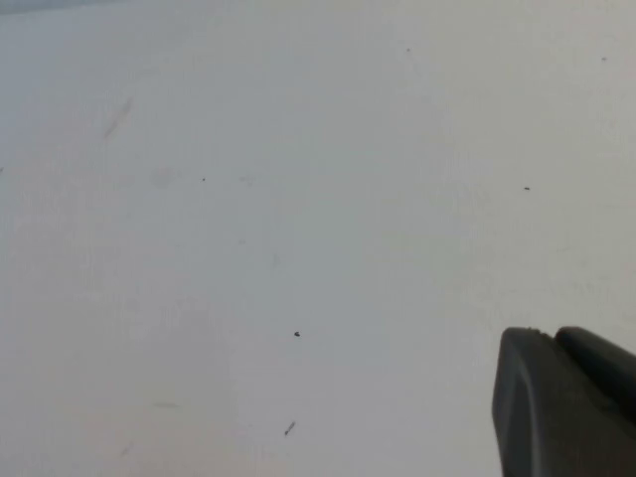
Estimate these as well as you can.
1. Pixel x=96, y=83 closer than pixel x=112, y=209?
No.
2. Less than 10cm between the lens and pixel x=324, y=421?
No.
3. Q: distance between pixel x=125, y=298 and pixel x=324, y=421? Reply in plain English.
~13.4cm
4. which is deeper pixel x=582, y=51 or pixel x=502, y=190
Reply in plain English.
Pixel x=582, y=51 is more distant.
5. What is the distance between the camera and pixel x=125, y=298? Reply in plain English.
Its depth is about 32.3cm.
